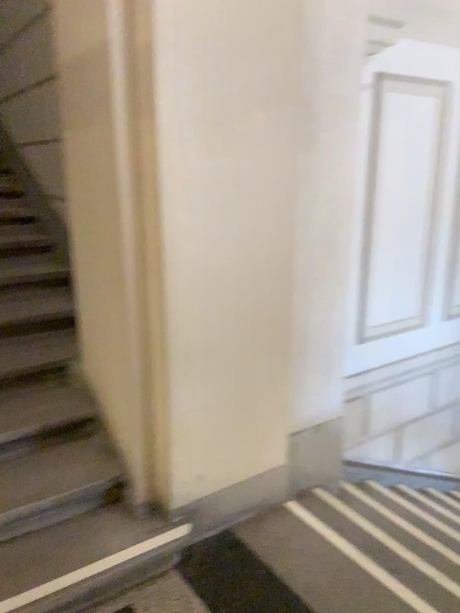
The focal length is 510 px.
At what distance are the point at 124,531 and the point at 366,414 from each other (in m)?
1.86

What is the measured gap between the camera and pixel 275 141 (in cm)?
184

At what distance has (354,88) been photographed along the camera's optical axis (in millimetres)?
2221

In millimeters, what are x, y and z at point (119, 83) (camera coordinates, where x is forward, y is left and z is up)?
(1555, 337, 670)

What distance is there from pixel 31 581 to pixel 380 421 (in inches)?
93.2

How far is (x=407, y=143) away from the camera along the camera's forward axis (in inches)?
115

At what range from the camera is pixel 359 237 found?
2826 millimetres

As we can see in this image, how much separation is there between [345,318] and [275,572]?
1234mm

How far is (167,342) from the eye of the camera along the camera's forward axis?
1.76m

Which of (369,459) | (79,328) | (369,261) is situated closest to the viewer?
(79,328)

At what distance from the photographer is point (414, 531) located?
2.48 m

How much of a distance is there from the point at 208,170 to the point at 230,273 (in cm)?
37

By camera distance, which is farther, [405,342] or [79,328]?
[405,342]

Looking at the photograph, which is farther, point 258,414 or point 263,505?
point 263,505

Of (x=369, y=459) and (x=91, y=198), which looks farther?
(x=369, y=459)

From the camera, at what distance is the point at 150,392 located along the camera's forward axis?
1.82 metres

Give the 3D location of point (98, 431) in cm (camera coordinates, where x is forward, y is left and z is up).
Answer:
(223, 58, -55)

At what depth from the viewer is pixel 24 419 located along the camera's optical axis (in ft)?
6.95

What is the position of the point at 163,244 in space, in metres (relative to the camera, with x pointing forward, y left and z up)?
(1.67, 0.22, 0.20)

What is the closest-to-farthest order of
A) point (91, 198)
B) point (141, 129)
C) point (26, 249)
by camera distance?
point (141, 129) → point (91, 198) → point (26, 249)

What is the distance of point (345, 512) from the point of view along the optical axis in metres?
2.44

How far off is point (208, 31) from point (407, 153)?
172 centimetres

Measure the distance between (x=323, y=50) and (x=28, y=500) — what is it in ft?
6.77
